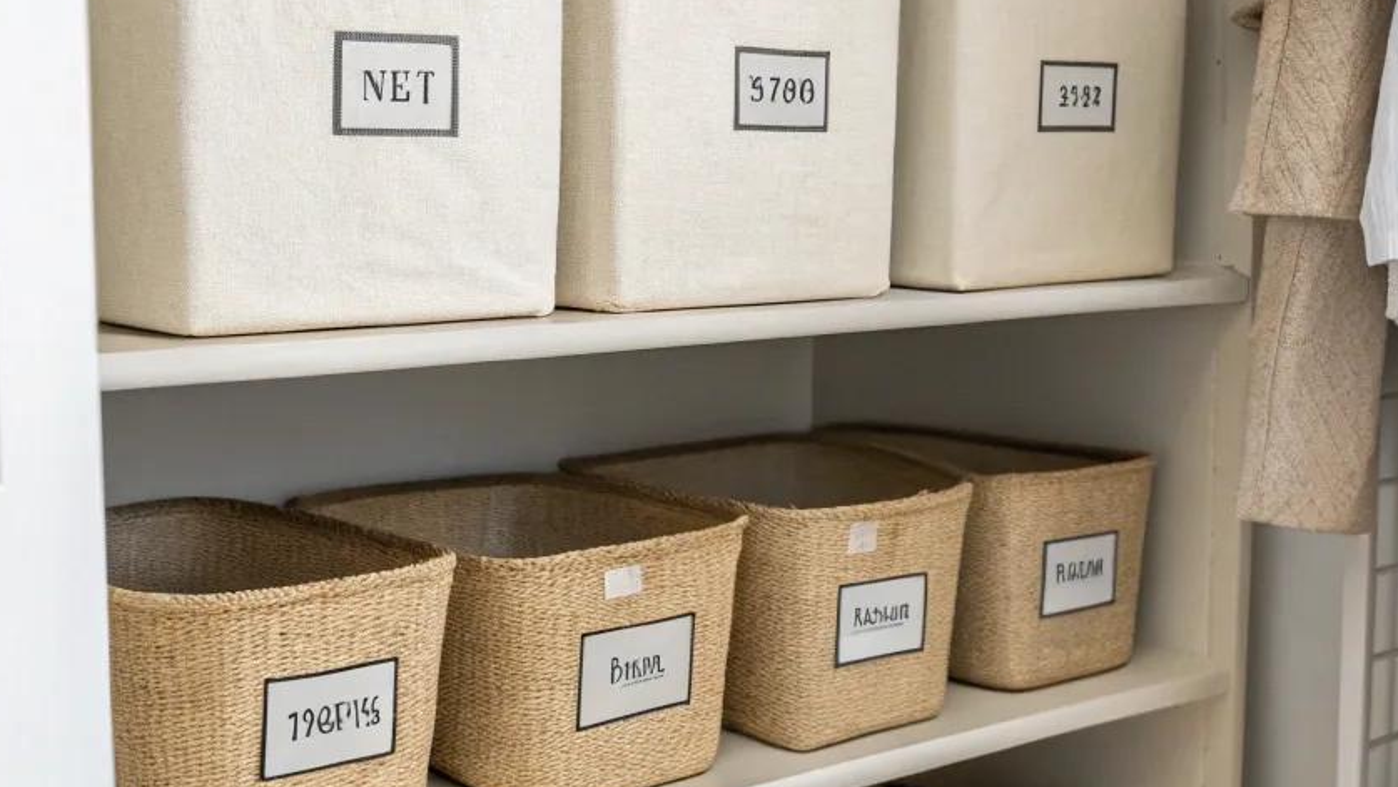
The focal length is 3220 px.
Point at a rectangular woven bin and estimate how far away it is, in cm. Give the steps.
Pixel: (570, 635)
Opposite edges: (426, 482), (699, 769)
Size in pixels = sqrt((699 - 426)^2 + (769 - 482)^2) = 396 px
True size: about 27.9 cm
Depth = focal length * true size / size in pixels = 3220 * 27.9 / 396 = 226.9 cm
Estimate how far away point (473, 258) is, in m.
2.092
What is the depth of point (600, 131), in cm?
217.3
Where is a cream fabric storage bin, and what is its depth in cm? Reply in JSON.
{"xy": [319, 64], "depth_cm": 199.8}
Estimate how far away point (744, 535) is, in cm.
243.3
